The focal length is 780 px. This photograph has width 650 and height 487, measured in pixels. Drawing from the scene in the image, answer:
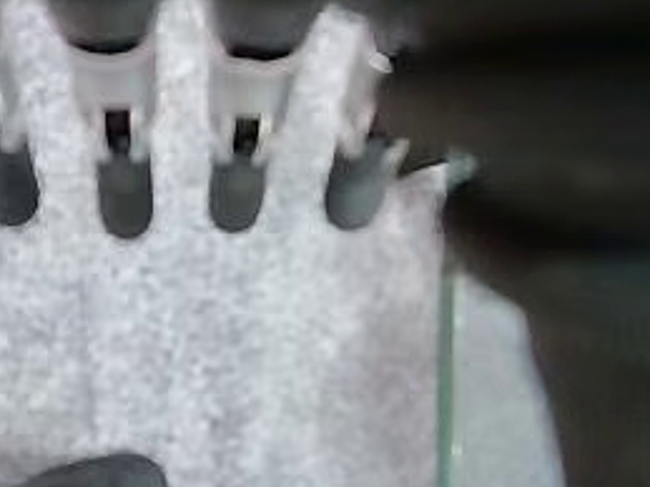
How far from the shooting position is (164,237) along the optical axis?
0.702m

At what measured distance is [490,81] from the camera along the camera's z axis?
0.061 metres

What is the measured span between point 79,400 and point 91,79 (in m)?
0.528

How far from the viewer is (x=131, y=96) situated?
179mm

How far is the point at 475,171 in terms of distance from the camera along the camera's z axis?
0.218ft

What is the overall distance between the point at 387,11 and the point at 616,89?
19 millimetres

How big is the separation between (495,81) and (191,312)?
64.3 cm

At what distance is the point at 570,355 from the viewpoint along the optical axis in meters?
0.068

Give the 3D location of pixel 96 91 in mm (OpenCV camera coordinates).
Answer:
(-49, -32, 172)

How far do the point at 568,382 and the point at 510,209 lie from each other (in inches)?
0.66

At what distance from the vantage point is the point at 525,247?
6.6 centimetres

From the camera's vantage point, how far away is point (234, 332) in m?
0.693

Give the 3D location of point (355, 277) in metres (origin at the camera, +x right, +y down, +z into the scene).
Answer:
(0.027, 0.032, 0.746)

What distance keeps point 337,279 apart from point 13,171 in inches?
22.96

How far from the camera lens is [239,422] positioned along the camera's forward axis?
0.671 metres

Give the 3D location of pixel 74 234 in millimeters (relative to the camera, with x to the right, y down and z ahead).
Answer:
(-219, -10, 684)

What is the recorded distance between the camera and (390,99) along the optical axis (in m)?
0.075
